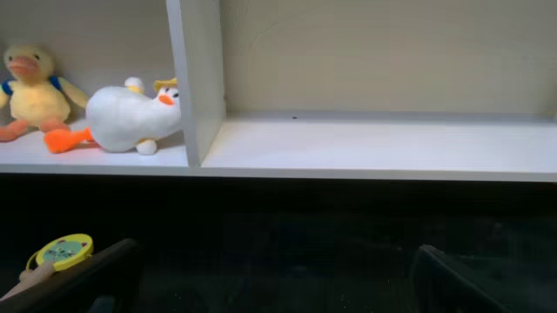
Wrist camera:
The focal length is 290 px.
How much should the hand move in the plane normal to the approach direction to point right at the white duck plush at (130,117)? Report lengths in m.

0.158 m to the left, then 0.030 m down.

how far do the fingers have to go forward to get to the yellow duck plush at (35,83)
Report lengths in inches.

Around 11.5 in.

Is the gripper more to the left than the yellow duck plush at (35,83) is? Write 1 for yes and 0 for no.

0

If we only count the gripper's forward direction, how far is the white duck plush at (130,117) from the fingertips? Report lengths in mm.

Around 209 mm.

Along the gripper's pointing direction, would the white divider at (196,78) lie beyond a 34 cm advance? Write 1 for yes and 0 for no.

0

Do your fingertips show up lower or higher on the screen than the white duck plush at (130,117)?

Lower.

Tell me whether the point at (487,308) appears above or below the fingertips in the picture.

Below.

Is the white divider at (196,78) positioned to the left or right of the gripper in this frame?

Left.

